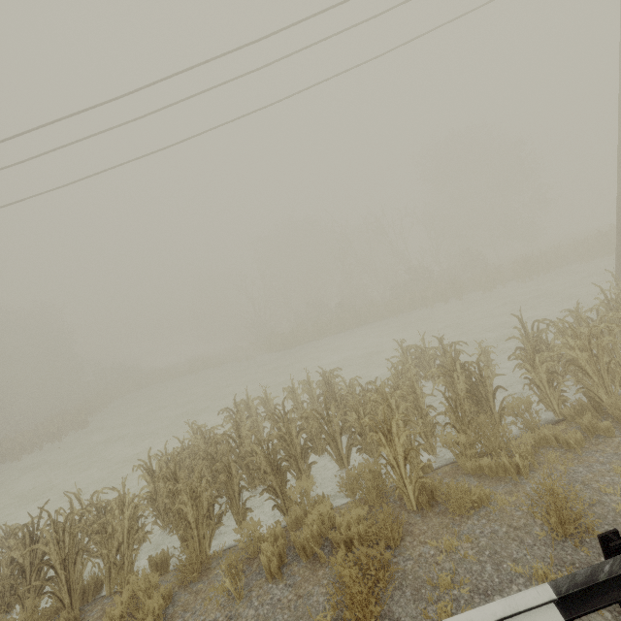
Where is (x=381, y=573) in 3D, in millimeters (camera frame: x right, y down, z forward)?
(829, 3062, 3609)

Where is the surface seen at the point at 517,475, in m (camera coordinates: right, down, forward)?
(3.28, 2.62, 4.92)

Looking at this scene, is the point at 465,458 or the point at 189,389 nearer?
the point at 465,458

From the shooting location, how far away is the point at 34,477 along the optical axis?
16766mm

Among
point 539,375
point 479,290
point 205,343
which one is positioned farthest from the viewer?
point 205,343

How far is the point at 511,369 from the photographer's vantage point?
966 centimetres

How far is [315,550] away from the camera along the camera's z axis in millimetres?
4547

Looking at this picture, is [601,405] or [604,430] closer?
[604,430]

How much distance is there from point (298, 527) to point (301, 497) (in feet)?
1.59

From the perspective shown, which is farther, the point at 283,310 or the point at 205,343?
the point at 205,343

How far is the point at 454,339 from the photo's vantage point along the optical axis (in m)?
15.3

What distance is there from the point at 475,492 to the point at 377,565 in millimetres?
1877

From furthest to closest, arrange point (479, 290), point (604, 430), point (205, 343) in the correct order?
point (205, 343)
point (479, 290)
point (604, 430)

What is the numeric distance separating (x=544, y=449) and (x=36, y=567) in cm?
885

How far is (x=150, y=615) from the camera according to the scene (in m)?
4.35

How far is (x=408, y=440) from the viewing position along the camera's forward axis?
639 centimetres

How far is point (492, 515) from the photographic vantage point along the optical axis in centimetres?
437

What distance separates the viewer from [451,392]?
6.82 meters

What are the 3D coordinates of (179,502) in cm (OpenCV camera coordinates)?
(-270, 393, 637)
